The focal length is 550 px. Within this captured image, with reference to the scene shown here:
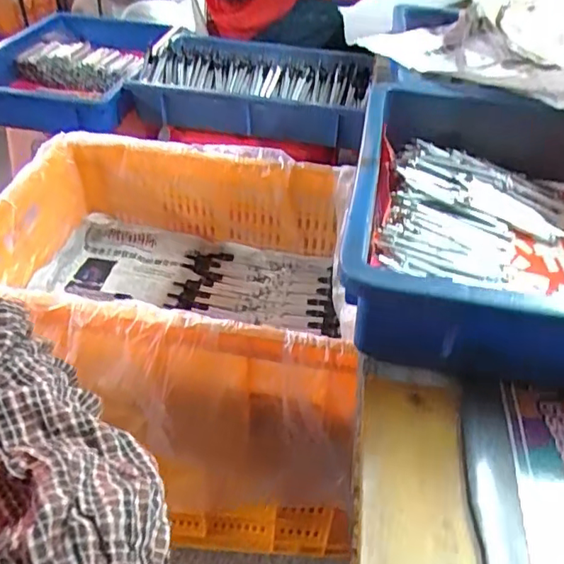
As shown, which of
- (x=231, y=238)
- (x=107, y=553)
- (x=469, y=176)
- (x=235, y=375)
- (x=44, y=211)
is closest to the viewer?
(x=107, y=553)

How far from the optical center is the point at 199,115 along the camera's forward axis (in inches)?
36.35

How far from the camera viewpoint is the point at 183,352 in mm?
550

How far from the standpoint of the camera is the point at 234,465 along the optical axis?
648 millimetres

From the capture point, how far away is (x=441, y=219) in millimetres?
439

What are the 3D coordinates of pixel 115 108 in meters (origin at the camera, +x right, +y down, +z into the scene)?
(-0.277, -0.289, 0.907)

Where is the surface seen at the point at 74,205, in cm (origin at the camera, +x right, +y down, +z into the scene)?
(-31.1, -11.5, 81.7)

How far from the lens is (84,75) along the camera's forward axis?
107.0cm

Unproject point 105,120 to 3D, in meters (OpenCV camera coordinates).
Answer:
(-0.287, -0.262, 0.889)

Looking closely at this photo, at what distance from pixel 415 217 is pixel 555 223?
0.120 m

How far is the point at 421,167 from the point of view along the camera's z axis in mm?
465

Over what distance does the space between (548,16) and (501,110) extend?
6.54 inches

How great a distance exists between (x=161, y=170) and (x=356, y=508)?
0.631m

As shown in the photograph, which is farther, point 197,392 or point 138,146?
point 138,146

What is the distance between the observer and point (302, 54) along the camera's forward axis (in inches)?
39.29

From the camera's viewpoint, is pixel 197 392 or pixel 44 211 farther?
pixel 44 211

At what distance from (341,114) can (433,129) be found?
326 millimetres

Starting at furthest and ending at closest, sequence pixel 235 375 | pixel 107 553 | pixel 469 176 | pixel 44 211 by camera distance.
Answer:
pixel 44 211 > pixel 235 375 > pixel 469 176 > pixel 107 553

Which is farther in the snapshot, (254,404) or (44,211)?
(44,211)

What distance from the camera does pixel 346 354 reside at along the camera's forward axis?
514 millimetres

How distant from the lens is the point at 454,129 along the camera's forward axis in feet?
1.731

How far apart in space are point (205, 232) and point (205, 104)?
0.222 meters

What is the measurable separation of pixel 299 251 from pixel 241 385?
0.312 metres
